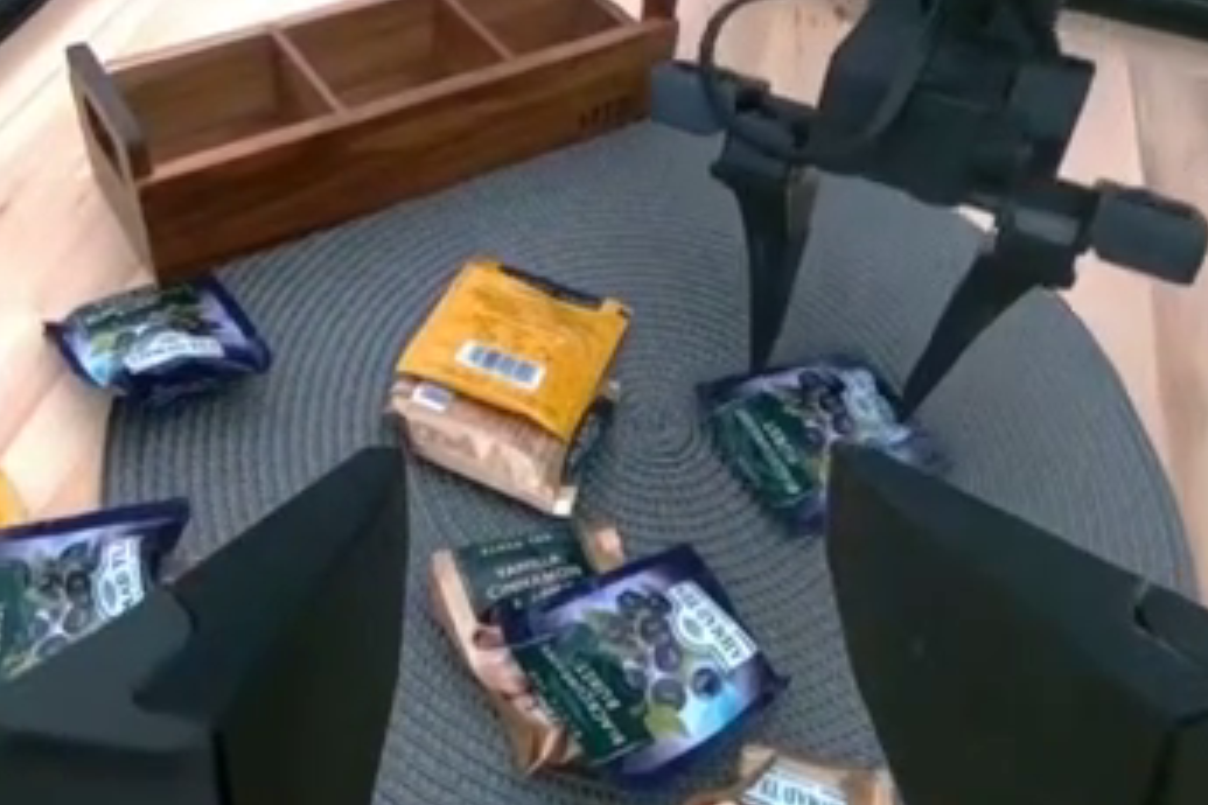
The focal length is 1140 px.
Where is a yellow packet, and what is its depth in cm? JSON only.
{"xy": [516, 344], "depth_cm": 40.8}
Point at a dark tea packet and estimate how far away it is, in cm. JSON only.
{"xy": [155, 344], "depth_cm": 37.9}
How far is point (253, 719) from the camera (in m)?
0.063
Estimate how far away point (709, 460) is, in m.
0.396
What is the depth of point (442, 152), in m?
0.465
